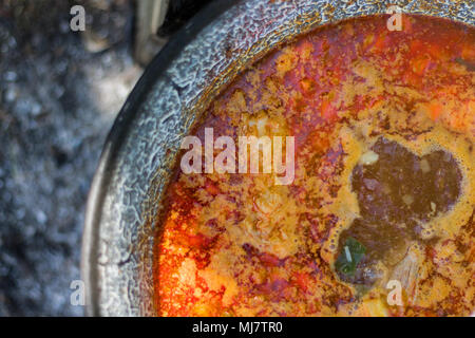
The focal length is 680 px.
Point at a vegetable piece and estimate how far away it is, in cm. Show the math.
Position in the image: (349, 257)
Edges: (343, 274), (357, 241)
Span in the image = √((357 - 343)² + (274 - 241)²) = 36 px
Actual span ≈ 2.3 cm
Distance = focal length · actual span / span in the image = 680 · 2.3 / 36 = 43.4 cm
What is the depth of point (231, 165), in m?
0.430
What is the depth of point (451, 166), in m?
0.438
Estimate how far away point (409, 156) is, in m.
0.438
